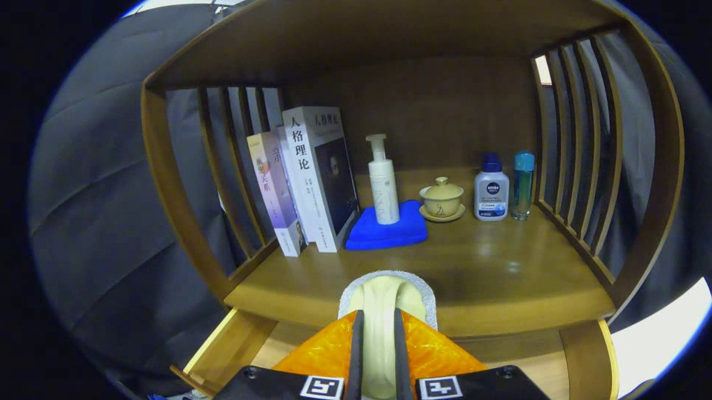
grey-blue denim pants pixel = not found
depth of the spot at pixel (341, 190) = 44.3 cm
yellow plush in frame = false
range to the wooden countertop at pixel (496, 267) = 26.9 cm
